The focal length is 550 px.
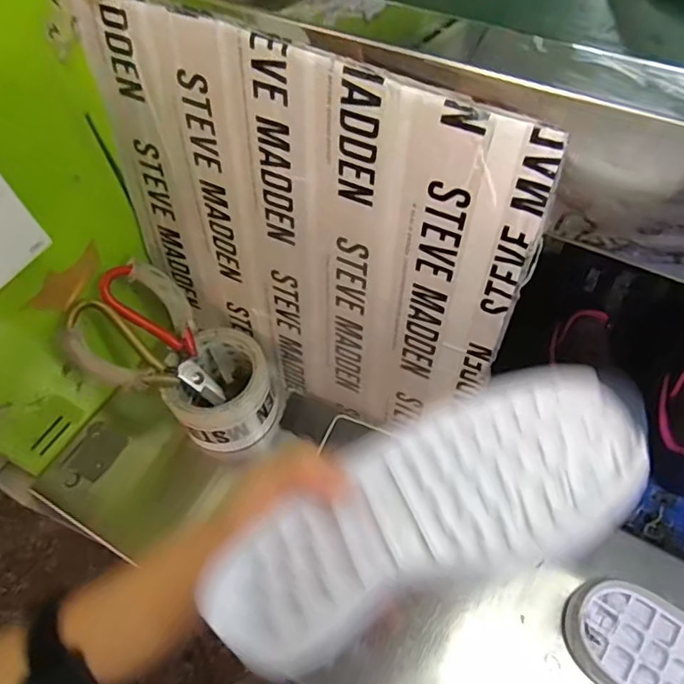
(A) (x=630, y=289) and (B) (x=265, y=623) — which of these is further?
(A) (x=630, y=289)

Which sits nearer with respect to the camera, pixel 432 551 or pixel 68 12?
pixel 432 551

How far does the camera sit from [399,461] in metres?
0.285

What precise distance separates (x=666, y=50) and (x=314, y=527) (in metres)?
0.311

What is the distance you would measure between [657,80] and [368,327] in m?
0.249

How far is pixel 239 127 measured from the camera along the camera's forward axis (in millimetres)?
369

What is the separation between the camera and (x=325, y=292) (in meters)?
0.435

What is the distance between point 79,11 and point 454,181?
288 mm

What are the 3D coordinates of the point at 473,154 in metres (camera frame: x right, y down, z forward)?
(0.070, -0.100, 0.293)

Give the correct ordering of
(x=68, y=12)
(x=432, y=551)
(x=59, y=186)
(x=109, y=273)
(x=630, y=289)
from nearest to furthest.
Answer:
(x=432, y=551) < (x=68, y=12) < (x=59, y=186) < (x=109, y=273) < (x=630, y=289)

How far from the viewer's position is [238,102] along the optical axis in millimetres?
356

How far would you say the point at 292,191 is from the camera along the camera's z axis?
382 millimetres

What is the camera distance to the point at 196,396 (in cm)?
52.7

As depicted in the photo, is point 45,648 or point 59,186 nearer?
point 45,648

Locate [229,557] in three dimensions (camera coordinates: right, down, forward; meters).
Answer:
(-0.060, 0.115, 0.289)

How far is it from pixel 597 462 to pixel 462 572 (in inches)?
3.11

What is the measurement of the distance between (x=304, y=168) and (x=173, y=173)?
132mm

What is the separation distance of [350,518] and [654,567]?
33.1 cm

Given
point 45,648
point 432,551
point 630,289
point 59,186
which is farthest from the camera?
point 630,289

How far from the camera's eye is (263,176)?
0.386 metres

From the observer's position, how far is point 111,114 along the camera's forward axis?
1.408 ft

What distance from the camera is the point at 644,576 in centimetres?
44.6

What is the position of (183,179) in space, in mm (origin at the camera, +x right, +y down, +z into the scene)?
(-125, -128, 436)
